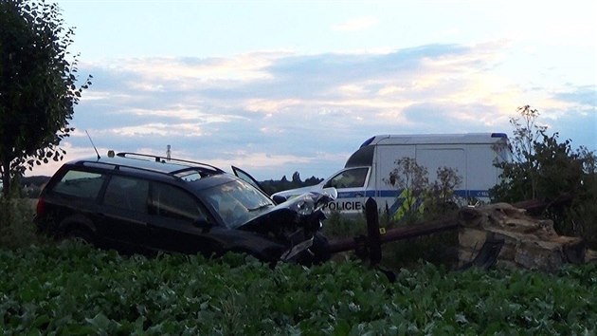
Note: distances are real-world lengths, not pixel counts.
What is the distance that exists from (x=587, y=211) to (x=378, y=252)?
2917 mm

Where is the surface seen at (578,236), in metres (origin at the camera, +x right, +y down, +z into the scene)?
(3.57, 0.88, 13.55)

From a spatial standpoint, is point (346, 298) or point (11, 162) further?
point (11, 162)

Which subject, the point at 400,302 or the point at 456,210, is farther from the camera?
the point at 456,210

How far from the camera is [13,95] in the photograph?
630 inches

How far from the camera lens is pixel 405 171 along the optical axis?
18.0 metres

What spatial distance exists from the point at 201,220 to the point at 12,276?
18.9 feet

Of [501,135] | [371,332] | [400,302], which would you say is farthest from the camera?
[501,135]

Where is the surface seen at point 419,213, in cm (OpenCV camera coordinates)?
(181, 67, 1591)

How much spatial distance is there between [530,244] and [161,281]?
616cm

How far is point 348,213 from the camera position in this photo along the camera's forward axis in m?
22.5

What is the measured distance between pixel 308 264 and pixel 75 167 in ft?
13.6

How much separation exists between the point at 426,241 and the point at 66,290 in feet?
27.2

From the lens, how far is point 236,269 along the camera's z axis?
768 centimetres

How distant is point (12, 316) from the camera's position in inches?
220

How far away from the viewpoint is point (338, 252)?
42.3 ft

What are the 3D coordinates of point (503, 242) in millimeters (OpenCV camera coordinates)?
(2229, 808, 11547)

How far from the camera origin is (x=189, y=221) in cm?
1318

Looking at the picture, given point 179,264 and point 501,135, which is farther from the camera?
point 501,135

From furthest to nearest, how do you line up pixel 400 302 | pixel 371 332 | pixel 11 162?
pixel 11 162 → pixel 400 302 → pixel 371 332

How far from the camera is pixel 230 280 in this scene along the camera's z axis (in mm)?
6668

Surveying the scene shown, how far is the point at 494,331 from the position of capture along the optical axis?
16.4 ft

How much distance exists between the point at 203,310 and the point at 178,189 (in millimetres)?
7990
